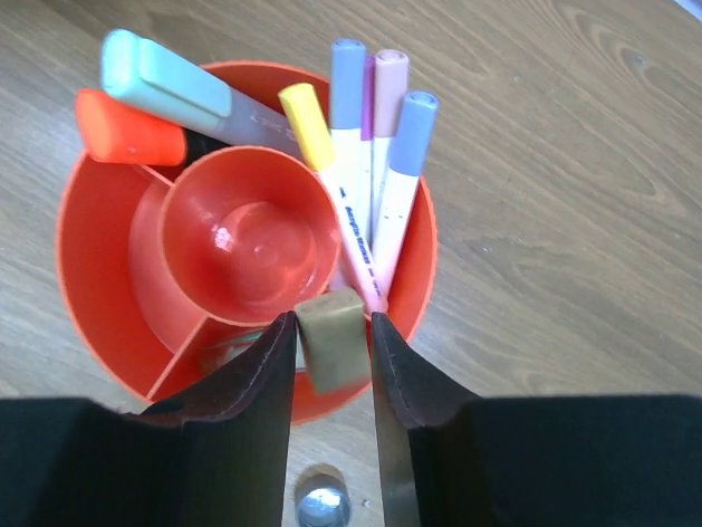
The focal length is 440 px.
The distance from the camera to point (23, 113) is 25.1 centimetres.
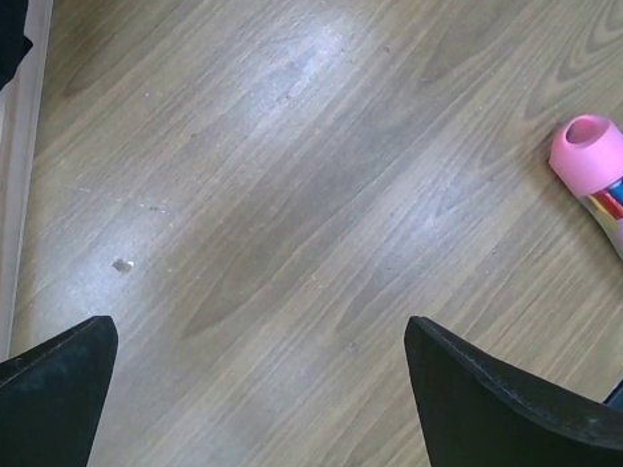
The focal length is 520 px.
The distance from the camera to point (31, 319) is 29.1 centimetres.
